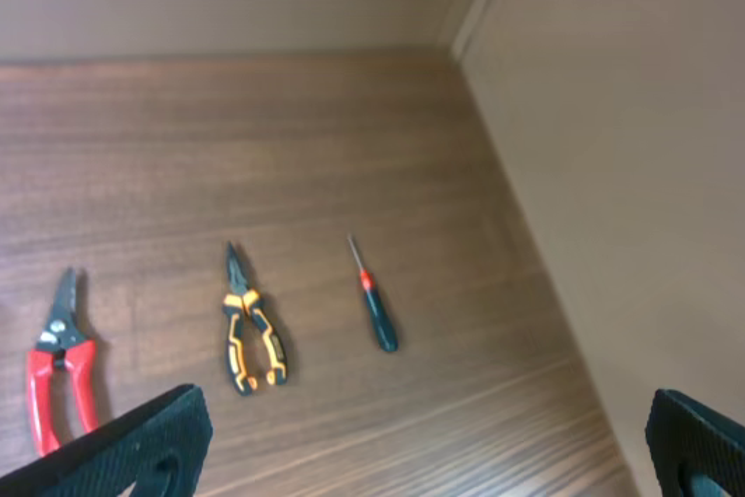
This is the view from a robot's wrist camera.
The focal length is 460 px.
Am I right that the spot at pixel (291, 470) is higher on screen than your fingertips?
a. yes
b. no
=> b.
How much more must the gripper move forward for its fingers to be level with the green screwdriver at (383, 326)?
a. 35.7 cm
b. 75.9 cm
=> a.
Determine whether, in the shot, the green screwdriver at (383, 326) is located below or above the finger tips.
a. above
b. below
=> a.
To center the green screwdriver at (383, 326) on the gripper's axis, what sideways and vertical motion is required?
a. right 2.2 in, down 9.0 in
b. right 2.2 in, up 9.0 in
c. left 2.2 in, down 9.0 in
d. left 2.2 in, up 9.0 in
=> c.
